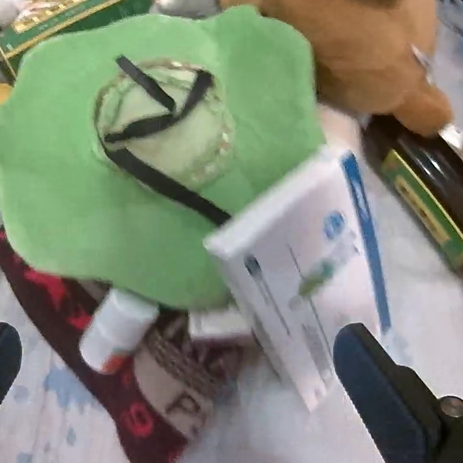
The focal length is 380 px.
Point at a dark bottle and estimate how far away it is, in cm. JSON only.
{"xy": [438, 188], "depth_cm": 18.3}
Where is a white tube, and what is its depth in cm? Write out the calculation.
Position in the image: (118, 330)
Edge pixels: (93, 316), (137, 345)
Span in pixels = √((137 − 93)² + (345 − 316)²) = 53 px
Actual span ≈ 2.4 cm
Distance from the camera = focal length × actual span ÷ span in pixels = 380 × 2.4 ÷ 53 = 17.2 cm
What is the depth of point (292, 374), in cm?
15.1
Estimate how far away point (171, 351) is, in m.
0.166
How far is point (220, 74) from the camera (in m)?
0.210
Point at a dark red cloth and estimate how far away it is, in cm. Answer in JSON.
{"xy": [160, 403], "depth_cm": 15.7}
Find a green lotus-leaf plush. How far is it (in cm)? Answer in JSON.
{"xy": [148, 151], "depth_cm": 18.6}
